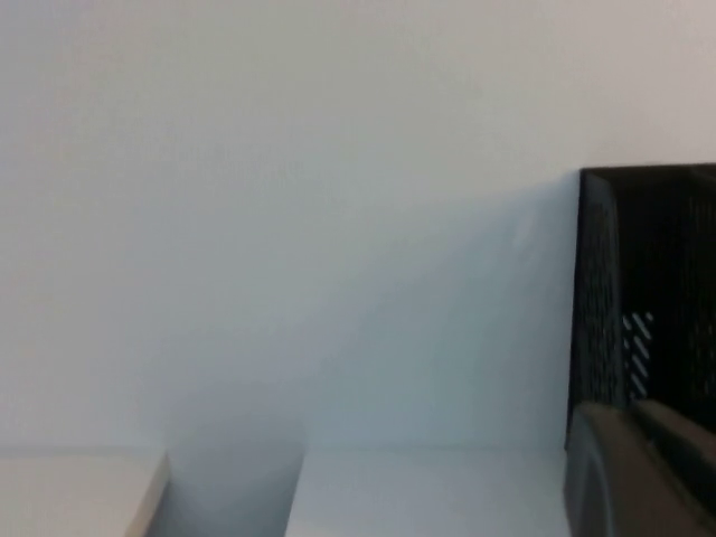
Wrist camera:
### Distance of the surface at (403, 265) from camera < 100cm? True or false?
True

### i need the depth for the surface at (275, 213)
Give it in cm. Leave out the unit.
59.4

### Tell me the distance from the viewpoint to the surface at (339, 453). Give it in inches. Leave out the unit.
26.1

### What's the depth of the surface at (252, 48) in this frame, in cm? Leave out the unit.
55.6

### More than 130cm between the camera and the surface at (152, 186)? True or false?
False

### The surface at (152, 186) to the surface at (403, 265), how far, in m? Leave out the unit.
0.230

